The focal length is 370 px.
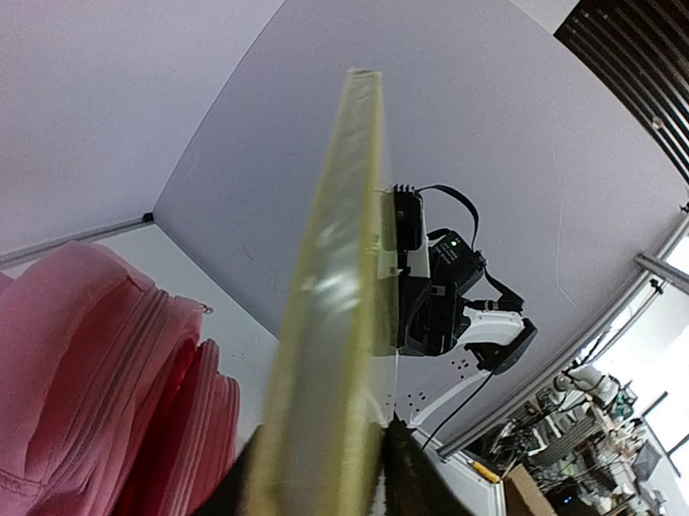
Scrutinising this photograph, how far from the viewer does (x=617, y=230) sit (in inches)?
26.86

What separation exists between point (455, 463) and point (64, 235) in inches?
45.83

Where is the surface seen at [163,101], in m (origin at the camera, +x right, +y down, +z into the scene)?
(-0.381, -0.330, 0.666)

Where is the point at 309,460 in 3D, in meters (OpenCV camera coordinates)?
(-0.006, 0.038, 0.062)

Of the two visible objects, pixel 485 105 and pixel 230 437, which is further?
pixel 485 105

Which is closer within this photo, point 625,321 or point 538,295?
point 538,295

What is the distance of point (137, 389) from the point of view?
5.87 inches

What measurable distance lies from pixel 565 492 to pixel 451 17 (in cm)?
313.2

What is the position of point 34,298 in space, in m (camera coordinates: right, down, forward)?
(-0.127, 0.018, 0.114)

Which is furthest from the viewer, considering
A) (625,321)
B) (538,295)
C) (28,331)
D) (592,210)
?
(625,321)

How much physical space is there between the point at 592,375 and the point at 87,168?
2434 millimetres

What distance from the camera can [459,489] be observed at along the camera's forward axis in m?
0.84

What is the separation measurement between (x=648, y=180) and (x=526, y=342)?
498 millimetres

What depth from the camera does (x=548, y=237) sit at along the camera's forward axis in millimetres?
730

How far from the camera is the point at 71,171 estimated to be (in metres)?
0.56

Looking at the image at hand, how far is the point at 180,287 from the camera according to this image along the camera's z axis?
31.77 inches

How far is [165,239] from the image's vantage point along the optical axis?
2.951 ft

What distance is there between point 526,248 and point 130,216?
38.54 inches

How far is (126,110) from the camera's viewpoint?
0.59 m

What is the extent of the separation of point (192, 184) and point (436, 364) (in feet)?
2.51

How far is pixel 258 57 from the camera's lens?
2.556 ft

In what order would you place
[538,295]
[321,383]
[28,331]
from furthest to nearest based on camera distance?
1. [538,295]
2. [28,331]
3. [321,383]

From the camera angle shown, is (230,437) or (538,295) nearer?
(230,437)
